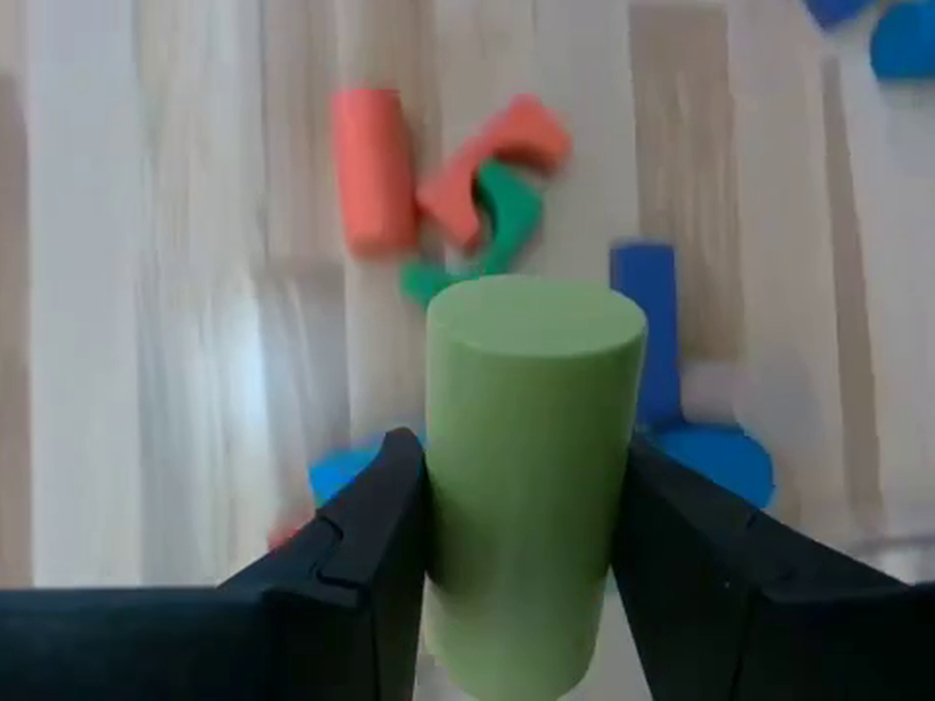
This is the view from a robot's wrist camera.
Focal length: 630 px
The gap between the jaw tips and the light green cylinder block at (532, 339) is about 3.8 centimetres.
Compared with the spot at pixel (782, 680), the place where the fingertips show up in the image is higher.
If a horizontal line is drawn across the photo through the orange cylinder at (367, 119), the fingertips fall below it.
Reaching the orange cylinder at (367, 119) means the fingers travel 4.5 centimetres to the left, 5.8 centimetres up and 16.7 centimetres forward.
